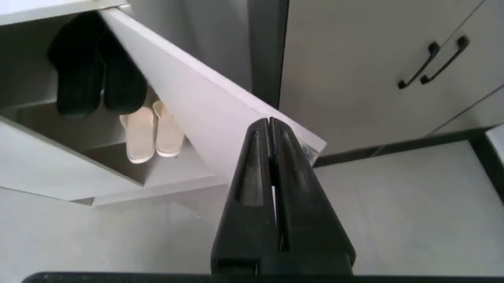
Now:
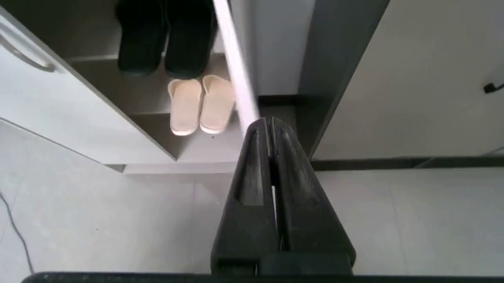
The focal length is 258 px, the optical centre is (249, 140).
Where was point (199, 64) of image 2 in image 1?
[138, 98]
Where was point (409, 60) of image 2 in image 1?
[323, 72]
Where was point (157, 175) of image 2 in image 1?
[128, 202]
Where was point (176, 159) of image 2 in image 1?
[142, 184]
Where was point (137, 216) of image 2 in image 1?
[112, 246]
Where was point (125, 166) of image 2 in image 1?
[93, 198]
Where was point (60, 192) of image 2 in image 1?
[27, 236]
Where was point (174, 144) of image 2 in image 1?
[138, 171]
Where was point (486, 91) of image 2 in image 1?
[400, 87]
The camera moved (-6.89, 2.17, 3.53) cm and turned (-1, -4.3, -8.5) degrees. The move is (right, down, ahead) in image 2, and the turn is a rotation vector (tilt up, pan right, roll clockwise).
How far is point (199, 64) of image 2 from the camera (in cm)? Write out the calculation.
In image 1: (138, 98)
Lens distortion: small
Corrected for the turn = (138, 98) rotated by (1, 4.3, 8.5) degrees = (167, 80)
Shift in x = 167 - 199 = -32 px
Pixels from centre = 167 - 249 = -82 px
Depth = (focal length · move right - pixels from centre · move ahead) / shift = (258 · (-6.89) - (-82) · 3.53) / (-32) = (-1777.62 - (-289.46)) / (-32) = -1488.16 / (-32) = 46.5 cm
